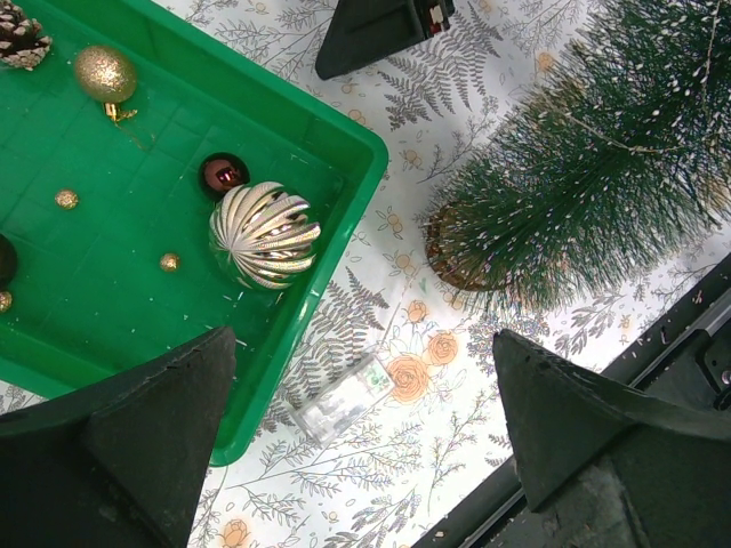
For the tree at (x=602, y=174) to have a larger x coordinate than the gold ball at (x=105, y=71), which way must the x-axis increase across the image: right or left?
Right

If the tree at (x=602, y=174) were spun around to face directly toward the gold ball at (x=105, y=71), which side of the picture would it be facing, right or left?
Left

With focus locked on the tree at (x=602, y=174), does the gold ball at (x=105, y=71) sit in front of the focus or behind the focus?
Behind the focus

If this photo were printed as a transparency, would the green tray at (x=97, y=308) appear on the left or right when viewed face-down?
Right

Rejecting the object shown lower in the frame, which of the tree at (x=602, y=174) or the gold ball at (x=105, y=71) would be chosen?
The gold ball

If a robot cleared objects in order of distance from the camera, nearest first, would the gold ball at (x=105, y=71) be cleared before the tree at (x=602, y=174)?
No

